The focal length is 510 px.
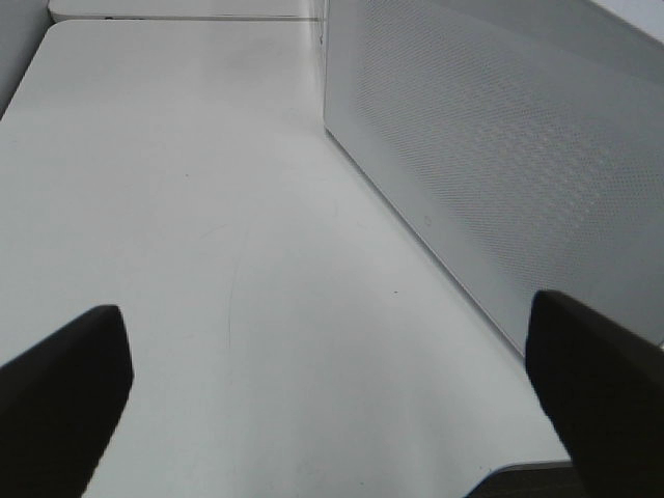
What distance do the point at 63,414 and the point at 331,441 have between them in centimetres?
26.4

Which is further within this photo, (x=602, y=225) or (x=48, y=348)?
(x=602, y=225)

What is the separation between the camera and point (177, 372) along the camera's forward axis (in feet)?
1.172

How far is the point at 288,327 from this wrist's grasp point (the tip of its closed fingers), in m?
0.268

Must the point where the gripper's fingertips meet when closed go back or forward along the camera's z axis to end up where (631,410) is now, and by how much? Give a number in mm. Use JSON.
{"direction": "back", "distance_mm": 34}

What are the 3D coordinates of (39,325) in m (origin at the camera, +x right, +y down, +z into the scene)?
(-0.211, 0.072, 0.377)

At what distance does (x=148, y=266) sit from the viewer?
41.6 cm

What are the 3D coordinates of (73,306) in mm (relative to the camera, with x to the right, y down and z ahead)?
(-193, 60, 389)

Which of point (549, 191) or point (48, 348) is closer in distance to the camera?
point (48, 348)

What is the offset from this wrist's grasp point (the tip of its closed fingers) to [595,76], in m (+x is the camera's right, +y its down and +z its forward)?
(0.124, -0.102, 0.121)

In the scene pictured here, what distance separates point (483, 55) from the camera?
0.302 metres

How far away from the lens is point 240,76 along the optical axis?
59.3cm

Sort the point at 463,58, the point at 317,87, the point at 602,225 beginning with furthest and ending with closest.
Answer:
the point at 317,87, the point at 463,58, the point at 602,225

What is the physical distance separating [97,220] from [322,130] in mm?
234

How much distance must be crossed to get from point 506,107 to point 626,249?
10.1cm

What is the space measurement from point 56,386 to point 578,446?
3.95 inches

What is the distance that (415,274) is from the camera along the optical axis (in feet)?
1.374

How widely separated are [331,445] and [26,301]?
25.2 centimetres

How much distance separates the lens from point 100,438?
10.6 centimetres

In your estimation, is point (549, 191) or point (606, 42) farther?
point (549, 191)

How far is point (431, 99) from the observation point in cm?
36.1

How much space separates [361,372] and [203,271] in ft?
0.493

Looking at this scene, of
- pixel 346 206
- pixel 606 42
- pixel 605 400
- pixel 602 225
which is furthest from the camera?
pixel 346 206

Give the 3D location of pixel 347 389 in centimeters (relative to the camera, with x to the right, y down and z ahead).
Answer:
(1.2, 11.2, 35.3)

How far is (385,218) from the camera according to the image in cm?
45.7

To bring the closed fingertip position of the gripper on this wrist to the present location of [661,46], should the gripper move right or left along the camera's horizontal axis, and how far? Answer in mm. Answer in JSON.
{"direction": "right", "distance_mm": 134}

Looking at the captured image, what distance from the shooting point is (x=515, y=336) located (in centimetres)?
37.5
